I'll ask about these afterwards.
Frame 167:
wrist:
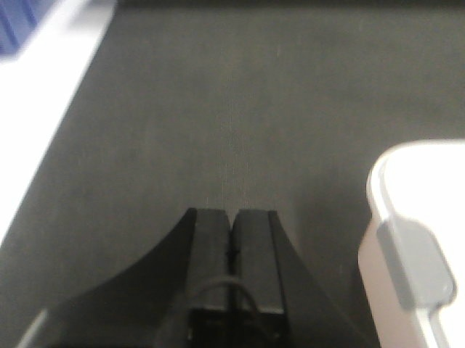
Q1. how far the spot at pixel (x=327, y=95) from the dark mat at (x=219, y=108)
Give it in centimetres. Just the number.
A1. 18.5

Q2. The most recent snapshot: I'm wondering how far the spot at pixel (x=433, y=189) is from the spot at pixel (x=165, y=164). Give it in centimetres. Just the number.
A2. 32.9

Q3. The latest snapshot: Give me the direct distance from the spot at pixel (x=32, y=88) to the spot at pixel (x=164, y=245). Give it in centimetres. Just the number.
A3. 65.6

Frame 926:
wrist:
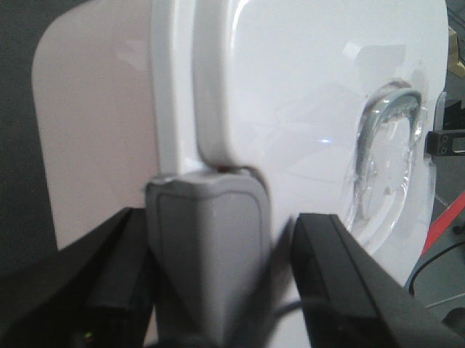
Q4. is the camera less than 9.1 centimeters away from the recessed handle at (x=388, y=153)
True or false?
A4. False.

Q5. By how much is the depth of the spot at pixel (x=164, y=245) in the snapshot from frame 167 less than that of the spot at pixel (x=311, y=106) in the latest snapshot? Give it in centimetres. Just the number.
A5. 2.5

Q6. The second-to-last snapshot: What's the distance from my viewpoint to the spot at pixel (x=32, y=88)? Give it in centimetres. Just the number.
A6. 64.6

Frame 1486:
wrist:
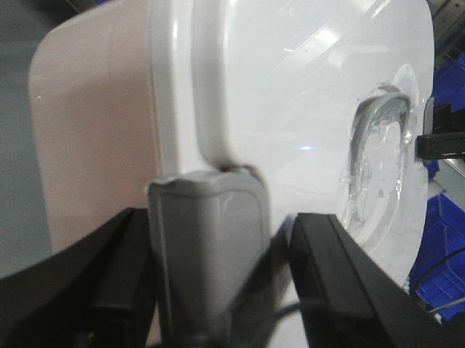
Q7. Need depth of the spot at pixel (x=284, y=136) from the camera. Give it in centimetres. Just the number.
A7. 12.0

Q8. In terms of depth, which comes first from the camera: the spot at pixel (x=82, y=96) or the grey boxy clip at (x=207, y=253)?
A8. grey boxy clip at (x=207, y=253)

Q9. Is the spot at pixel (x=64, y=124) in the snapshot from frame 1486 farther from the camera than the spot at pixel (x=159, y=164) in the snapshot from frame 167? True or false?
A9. False.

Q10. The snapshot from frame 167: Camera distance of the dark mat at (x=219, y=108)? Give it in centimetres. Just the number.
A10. 59.0

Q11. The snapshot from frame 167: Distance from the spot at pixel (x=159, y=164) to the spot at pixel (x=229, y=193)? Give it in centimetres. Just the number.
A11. 11.0

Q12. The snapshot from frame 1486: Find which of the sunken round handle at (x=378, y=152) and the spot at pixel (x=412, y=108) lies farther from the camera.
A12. spot at pixel (x=412, y=108)

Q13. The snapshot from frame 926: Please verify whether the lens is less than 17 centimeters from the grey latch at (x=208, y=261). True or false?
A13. True.

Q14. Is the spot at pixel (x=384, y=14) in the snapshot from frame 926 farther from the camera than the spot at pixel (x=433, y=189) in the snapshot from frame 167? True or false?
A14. False.

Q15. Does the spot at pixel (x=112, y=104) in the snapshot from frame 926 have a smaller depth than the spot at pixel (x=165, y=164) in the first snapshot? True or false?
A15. True.

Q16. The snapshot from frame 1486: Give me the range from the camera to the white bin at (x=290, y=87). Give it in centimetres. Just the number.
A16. 12.2

